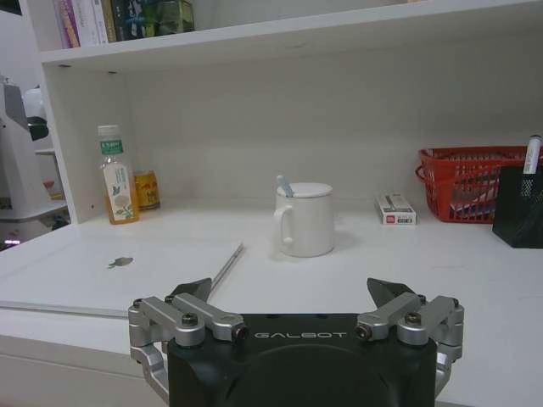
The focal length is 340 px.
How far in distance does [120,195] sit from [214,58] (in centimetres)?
34.6

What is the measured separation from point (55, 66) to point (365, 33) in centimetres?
59.7

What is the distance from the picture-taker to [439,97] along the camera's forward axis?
0.69m

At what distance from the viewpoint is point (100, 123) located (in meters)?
0.78

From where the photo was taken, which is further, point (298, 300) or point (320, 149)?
point (320, 149)

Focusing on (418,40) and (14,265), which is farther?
(418,40)

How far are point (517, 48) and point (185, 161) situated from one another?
2.499 ft

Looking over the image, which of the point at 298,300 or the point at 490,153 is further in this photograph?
the point at 490,153

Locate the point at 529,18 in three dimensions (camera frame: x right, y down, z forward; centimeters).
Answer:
(40.1, -29.3, 51.7)

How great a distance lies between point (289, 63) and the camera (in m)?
0.74

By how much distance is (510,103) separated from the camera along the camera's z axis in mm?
661

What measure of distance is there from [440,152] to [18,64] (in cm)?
450.1

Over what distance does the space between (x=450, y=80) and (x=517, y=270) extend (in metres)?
0.43

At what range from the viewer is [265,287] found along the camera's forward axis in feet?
1.36

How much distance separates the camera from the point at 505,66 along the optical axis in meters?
0.65

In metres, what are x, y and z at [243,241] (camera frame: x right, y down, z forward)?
(-0.049, 0.059, 0.569)

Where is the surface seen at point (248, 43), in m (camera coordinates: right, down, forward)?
(-0.042, -0.285, 0.580)

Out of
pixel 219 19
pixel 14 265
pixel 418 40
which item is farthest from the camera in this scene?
pixel 219 19

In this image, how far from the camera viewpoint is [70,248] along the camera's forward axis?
54.4 cm

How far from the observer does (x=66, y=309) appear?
0.37 meters

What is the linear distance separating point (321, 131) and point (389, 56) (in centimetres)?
20.5

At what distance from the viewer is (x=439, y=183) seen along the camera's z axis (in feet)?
1.88

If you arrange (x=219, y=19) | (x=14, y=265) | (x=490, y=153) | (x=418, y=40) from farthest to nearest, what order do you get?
(x=219, y=19) > (x=490, y=153) > (x=418, y=40) > (x=14, y=265)
